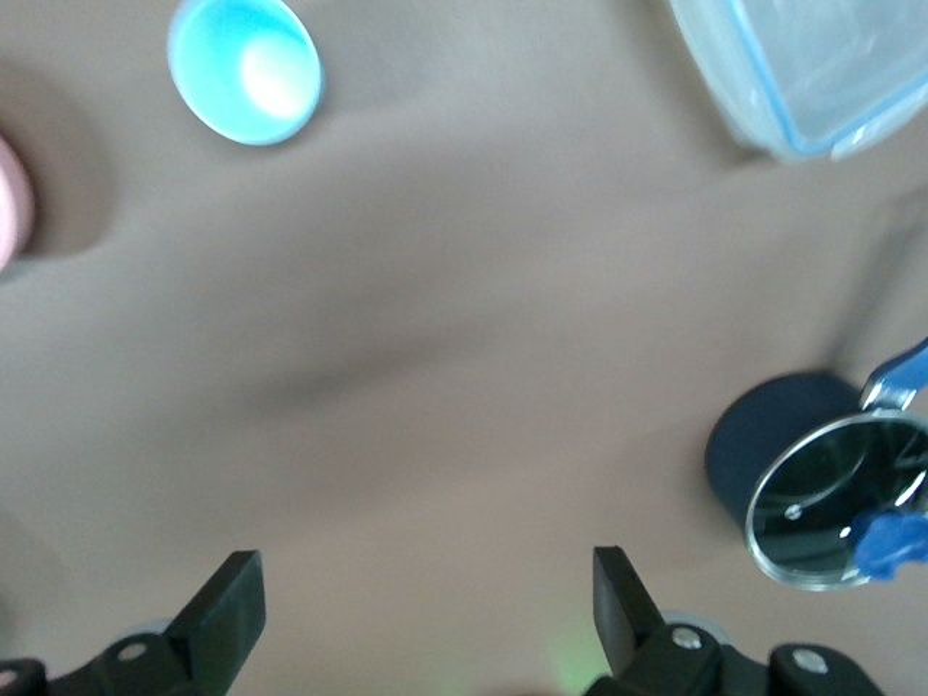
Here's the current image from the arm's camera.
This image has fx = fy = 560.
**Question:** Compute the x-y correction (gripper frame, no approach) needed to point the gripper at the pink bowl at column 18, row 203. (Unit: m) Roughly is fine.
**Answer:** Go 0.28m left and 0.13m up.

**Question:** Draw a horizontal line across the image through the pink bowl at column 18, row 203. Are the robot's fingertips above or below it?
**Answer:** The robot's fingertips appear below the pink bowl at column 18, row 203 in the image.

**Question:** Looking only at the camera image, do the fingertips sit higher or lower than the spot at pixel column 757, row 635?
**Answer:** In the camera image, the fingertips appear higher than the spot at pixel column 757, row 635.

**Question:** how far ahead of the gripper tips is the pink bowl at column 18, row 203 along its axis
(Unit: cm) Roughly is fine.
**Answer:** Around 22cm to go.

